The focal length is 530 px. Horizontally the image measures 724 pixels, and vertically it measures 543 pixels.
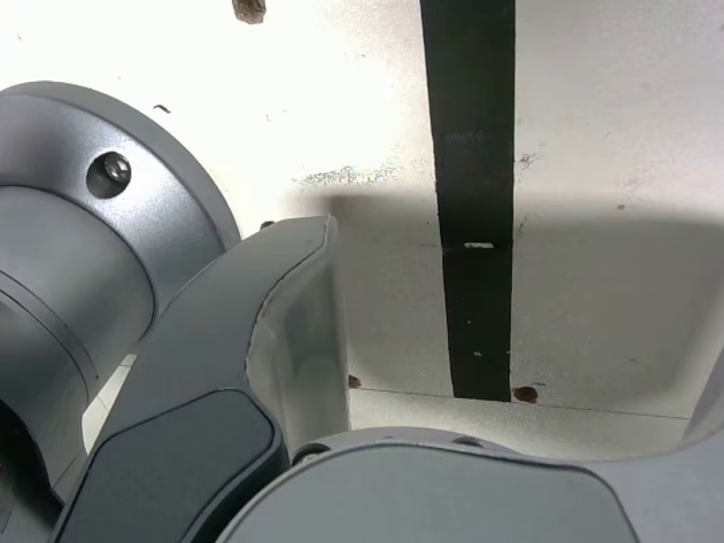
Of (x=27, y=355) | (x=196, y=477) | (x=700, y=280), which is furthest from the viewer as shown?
(x=700, y=280)

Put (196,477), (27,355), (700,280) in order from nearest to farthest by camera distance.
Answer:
(196,477) < (27,355) < (700,280)

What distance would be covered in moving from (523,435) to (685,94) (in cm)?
13.1

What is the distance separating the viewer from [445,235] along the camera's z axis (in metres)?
0.152

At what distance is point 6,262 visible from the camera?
125 millimetres

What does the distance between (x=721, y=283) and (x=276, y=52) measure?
13.1 cm

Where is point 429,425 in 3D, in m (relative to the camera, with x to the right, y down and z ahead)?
(0.027, 0.061, 0.209)

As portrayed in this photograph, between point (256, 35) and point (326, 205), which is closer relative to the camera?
point (256, 35)

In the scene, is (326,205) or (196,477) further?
(326,205)

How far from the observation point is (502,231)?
147mm

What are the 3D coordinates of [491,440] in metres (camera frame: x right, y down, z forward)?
(0.050, 0.066, 0.206)

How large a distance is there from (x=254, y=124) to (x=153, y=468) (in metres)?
0.101

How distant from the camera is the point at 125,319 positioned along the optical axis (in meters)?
0.151

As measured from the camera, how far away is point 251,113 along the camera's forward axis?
140mm

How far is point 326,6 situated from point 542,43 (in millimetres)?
49

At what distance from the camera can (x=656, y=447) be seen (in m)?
0.188

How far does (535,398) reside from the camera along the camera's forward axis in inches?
7.32

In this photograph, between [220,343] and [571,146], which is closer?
[220,343]

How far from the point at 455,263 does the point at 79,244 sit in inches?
4.22

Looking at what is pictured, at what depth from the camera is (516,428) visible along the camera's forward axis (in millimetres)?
198

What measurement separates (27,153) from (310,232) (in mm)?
92

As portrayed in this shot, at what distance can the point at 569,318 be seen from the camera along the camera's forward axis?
161 millimetres

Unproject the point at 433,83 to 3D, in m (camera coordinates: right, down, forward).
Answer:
(0.017, -0.045, 0.126)
